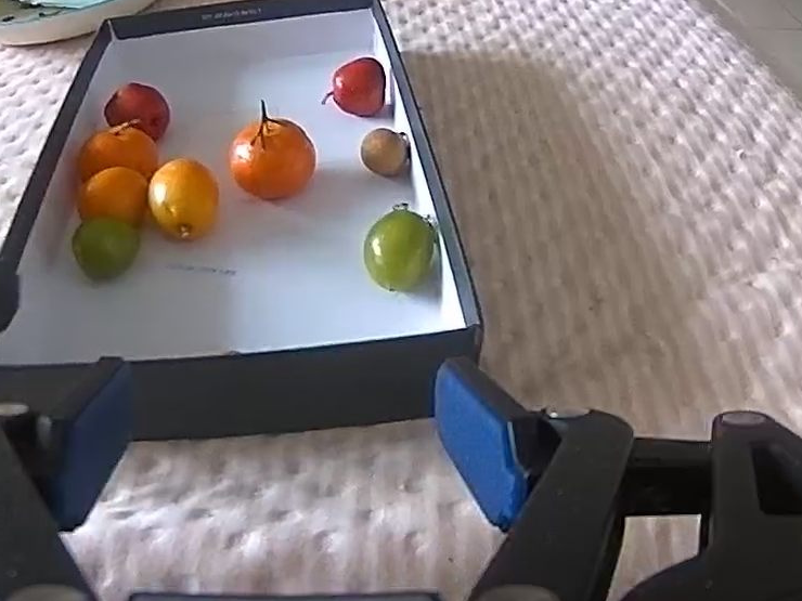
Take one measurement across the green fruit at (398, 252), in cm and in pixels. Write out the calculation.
Actual size ≈ 3.2 cm
Endpoints: (383, 287), (416, 213)
Apparent size = √((416 − 383)² + (287 − 213)²) = 81 px
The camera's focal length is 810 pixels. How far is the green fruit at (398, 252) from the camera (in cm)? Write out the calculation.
Depth = focal length × actual size ÷ apparent size = 810 × 3.2 ÷ 81 = 32.0 cm
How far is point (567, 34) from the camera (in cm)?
50.9
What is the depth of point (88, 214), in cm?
35.4
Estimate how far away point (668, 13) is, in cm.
51.9
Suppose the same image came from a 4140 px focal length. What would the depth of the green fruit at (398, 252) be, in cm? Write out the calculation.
Depth = focal length × actual size ÷ apparent size = 4140 × 3.2 ÷ 81 = 163.6 cm
